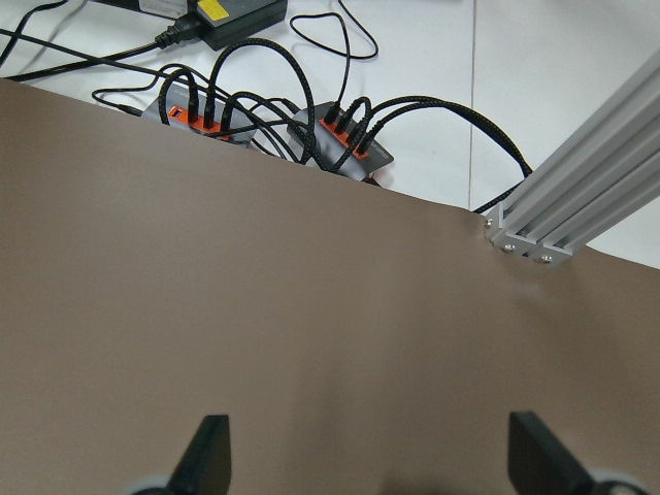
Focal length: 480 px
<question>What's the range from the camera to the spot at (428, 316), in millimeters? Tell me briefly.</question>
<answer>Roughly 356 mm from the viewpoint.</answer>
<question>Checking: how far is the spot at (238, 358) from my camera right now, in millimeters? Tell me briefly.</question>
<answer>Depth: 308 mm.</answer>
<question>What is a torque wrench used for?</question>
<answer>It tightens a nut or bolt to a chosen torque so that it is neither too loose nor too tight.</answer>
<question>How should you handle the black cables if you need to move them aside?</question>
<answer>Lift them gently without tugging, so that none of their plugs come loose.</answer>
<question>What depth would a depth sensor at the camera report for the grey aluminium profile @ (579, 185), in millimeters? Answer in a sentence.</question>
<answer>The grey aluminium profile @ (579, 185) sits about 328 mm away.</answer>
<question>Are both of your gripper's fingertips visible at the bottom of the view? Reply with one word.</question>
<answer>Yes</answer>
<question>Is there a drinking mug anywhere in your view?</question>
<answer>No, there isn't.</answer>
<question>Say the depth of the spot at (196, 435). (in millimeters) Tell me briefly.</question>
<answer>145 mm, roughly.</answer>
